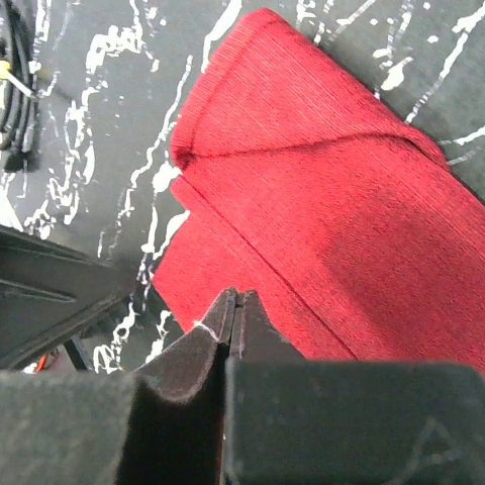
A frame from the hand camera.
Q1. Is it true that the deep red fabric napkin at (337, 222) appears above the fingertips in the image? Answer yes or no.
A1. Yes.

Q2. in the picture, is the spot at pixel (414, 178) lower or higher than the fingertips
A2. Higher.

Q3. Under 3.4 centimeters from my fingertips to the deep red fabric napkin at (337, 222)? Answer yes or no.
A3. No.

